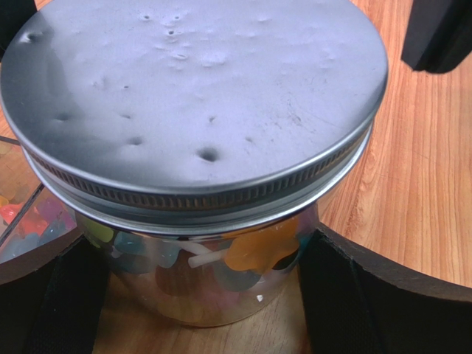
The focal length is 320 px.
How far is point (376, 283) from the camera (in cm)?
7.6
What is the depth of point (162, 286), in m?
0.086
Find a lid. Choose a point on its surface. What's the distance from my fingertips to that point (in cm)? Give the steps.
Where the fingertips would meet: at (204, 219), depth ≈ 14.9 cm
Lid: at (189, 106), depth ≈ 5.7 cm
Ahead = object depth − fingertip depth = 5.7 − 14.9 = -9.2 cm
Right of the fingertips ≈ -0.2 cm
Down from the fingertips ≈ -3.1 cm
Distance = √(ahead² + right² + down²) = √((-9.2)² + (-0.2)² + (-3.1)²) = 9.7 cm
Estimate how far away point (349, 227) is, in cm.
15.2
